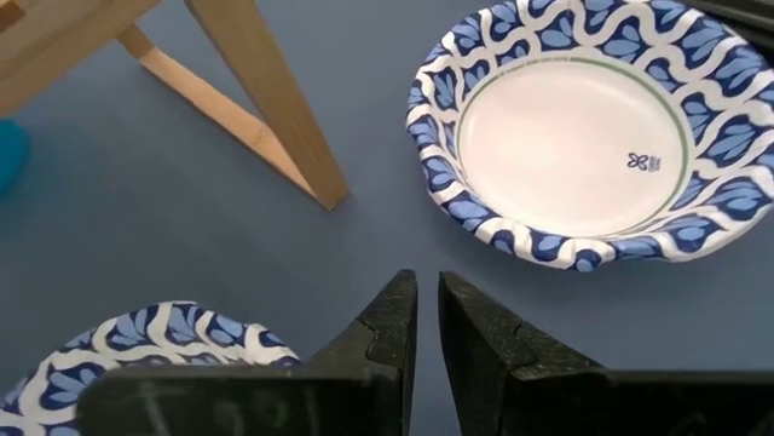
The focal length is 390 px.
Horizontal alignment with the patterned dish located at (589, 119) requires moving which way, left or right?
[A] right
[B] left
[A]
how far is the patterned dish located at (589, 119) off the gripper line vertically in the hand cam
[A] 29 millimetres down
[B] 29 millimetres up
[B]
What's the z-distance of the patterned dish located at (589, 119) from the camera?
[A] 245 millimetres
[B] 498 millimetres
[C] 710 millimetres
[D] 349 millimetres
[A]
